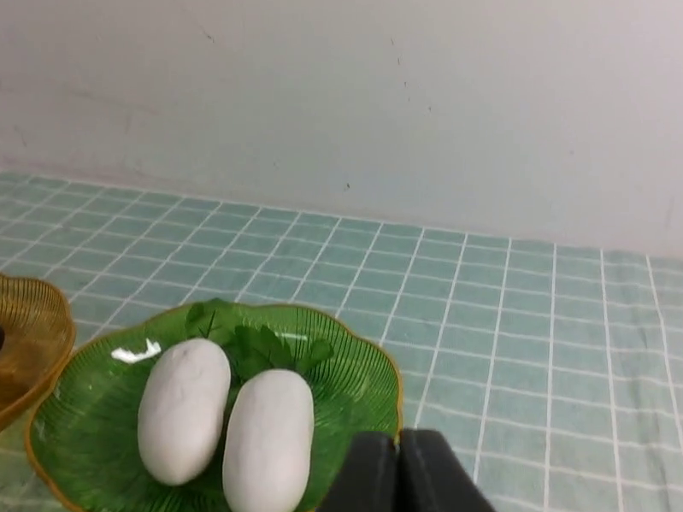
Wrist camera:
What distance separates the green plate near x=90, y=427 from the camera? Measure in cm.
56.3 centimeters
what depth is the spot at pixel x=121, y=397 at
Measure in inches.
23.2 inches
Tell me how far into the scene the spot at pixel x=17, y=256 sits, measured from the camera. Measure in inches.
32.1 inches
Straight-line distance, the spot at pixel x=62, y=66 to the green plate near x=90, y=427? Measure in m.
0.513 meters
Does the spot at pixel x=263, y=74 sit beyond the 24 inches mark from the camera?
yes
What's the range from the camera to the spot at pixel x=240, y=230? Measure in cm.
87.3 centimeters
